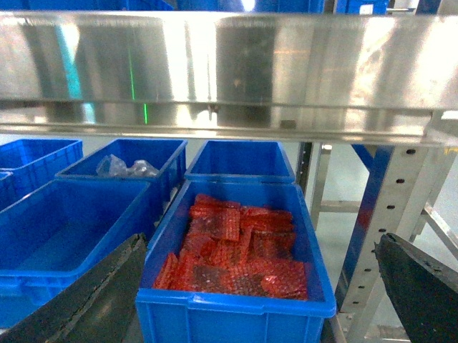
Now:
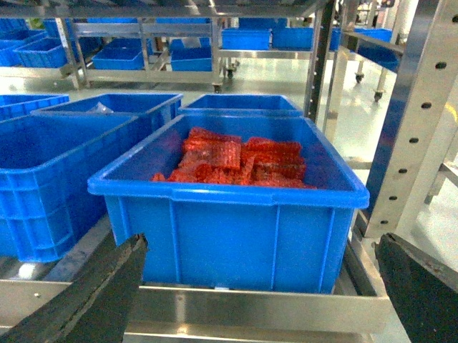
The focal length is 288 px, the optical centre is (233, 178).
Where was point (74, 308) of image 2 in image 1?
on the gripper
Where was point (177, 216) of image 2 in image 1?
[191, 315]
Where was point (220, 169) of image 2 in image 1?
[222, 242]
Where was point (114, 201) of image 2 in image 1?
[143, 306]
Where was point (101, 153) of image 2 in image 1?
[123, 233]
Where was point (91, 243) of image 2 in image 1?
hidden
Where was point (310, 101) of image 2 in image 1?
[304, 152]
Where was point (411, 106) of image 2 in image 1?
[370, 229]
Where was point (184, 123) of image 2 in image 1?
[191, 189]
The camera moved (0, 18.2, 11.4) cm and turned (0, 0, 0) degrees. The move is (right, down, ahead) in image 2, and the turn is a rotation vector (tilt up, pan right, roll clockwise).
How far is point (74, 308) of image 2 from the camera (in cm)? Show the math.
Same point in image 1: it moves with the camera, so can't triangulate
Depth by eye ≈ 6.5 cm
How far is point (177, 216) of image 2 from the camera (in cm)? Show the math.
Same point in image 1: (191, 315)
Lens distortion: small
With the camera's turn undone = (191, 315) rotated by (0, 0, 0) degrees = (191, 315)
Parallax in y = 315 - 216 = 99 px
Pixels from centre = 315 - 178 = 137 px
Depth = (focal length * move down - pixels from centre * move ahead) / parallax = (288 * 18.2 - 137 * 11.4) / 99 = (5241.6 - 1561.8) / 99 = 3679.8 / 99 = 37.2 cm
